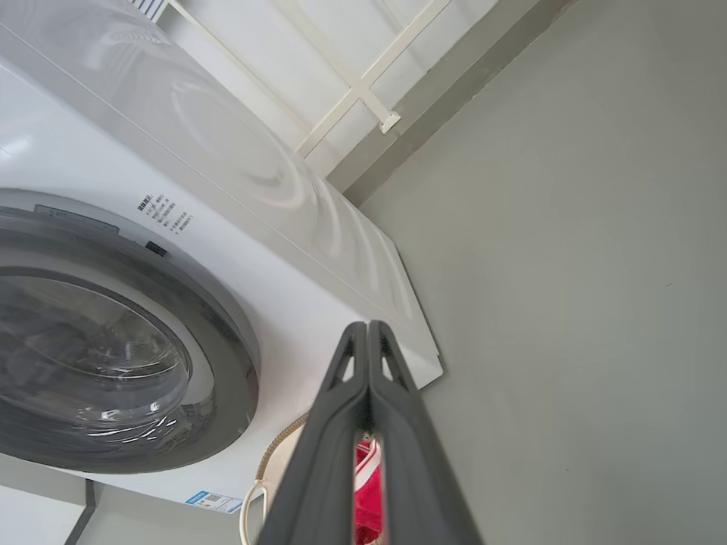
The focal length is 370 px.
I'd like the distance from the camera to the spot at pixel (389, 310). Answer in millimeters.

595 millimeters

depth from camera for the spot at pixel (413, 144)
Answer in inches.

48.0 inches

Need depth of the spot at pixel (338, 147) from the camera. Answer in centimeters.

139.8 centimeters

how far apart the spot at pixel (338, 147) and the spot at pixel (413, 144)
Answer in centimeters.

31.1 centimeters

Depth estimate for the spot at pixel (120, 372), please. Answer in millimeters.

555 millimeters

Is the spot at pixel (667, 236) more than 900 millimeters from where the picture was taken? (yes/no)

No

